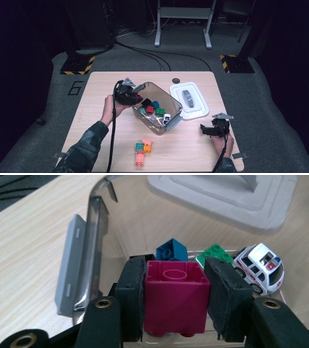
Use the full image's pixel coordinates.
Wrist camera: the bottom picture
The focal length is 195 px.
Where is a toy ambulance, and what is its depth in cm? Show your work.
Position in the image: (259, 266)
Endpoints: (244, 249), (279, 287)
Size in pixels = √((279 − 244)² + (287 − 249)²) = 52 px
Physical size ≈ 6.3 cm
Depth = focal length × physical size / size in pixels = 195 × 6.3 / 52 = 23.6 cm
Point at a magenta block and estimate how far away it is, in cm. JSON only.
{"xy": [175, 299], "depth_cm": 9.0}
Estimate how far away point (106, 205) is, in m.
0.17
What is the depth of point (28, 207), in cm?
32.8
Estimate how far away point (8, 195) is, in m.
1.21
